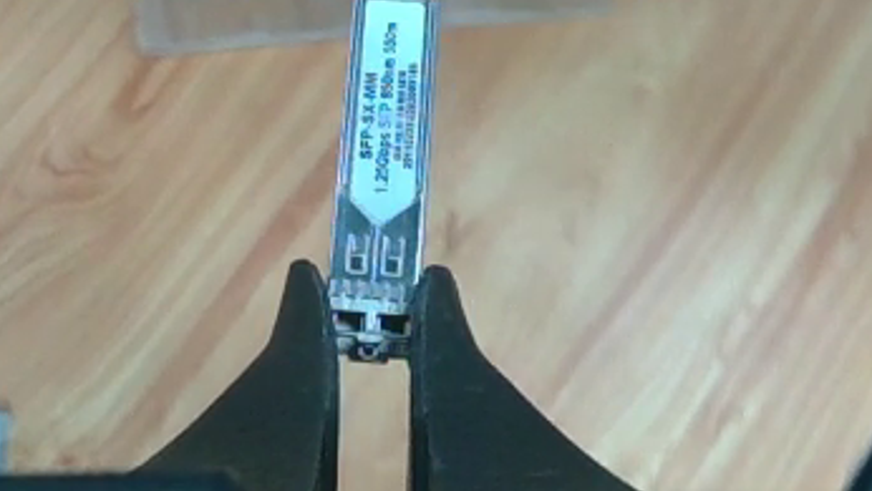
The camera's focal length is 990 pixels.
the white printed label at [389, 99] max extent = 3.4 centimetres
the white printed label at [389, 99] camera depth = 14.4 centimetres
